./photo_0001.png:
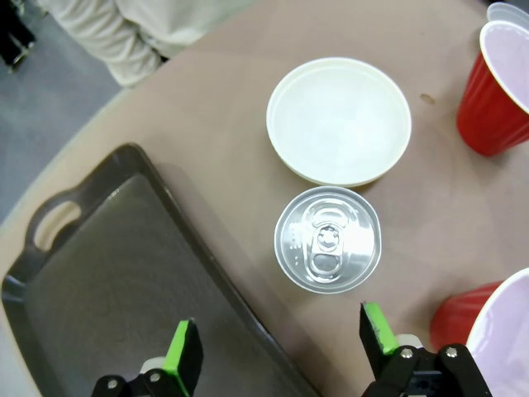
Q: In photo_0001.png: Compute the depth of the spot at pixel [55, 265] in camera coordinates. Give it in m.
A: 0.281 m
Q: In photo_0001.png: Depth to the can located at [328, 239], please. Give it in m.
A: 0.133 m
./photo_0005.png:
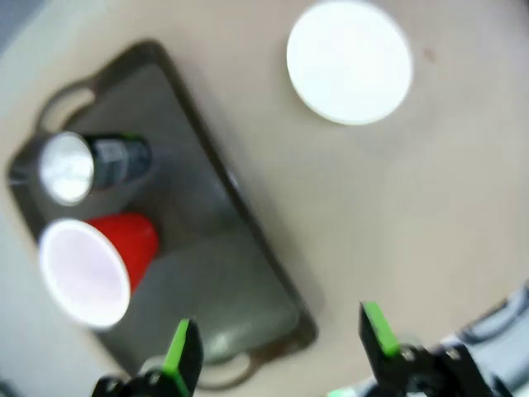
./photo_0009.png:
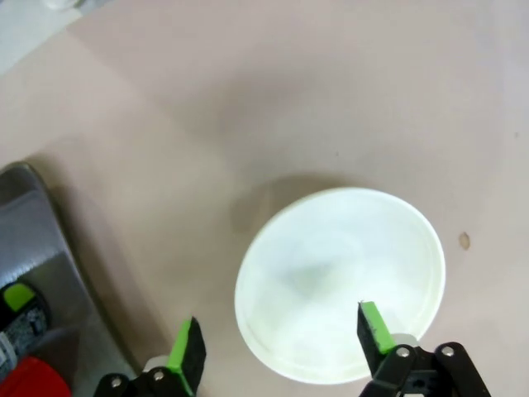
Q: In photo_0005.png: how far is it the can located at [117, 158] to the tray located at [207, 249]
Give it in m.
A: 0.144 m
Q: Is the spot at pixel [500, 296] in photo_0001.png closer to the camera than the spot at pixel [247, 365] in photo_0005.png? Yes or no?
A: Yes
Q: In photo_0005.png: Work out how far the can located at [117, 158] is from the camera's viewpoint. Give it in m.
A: 0.230 m
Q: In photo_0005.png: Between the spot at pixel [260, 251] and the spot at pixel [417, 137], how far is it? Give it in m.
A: 0.213 m
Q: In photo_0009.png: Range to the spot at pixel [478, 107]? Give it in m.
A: 0.167 m
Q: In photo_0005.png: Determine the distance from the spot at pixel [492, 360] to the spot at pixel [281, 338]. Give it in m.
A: 0.617 m
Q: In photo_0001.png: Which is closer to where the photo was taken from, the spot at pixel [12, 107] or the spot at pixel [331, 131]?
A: The spot at pixel [331, 131]
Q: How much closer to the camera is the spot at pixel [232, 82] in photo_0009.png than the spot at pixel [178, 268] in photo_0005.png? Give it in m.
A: 0.171 m
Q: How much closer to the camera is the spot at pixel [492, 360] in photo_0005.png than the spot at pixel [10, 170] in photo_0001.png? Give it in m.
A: 0.816 m
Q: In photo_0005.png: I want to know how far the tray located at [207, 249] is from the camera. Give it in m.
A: 0.325 m
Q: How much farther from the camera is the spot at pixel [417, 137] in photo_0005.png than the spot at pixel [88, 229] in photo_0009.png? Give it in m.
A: 0.112 m
